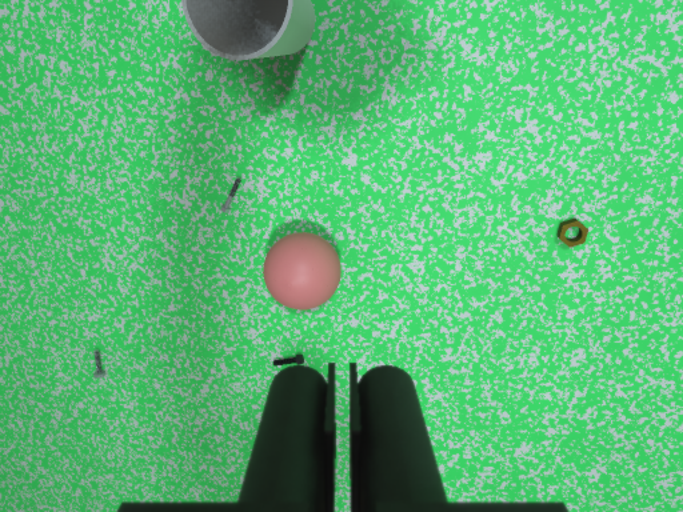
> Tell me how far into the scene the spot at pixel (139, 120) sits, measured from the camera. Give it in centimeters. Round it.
That's 43 cm.
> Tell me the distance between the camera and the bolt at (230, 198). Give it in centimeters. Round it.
43 cm or so.
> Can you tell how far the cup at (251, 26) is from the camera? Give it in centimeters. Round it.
Its depth is about 38 cm.
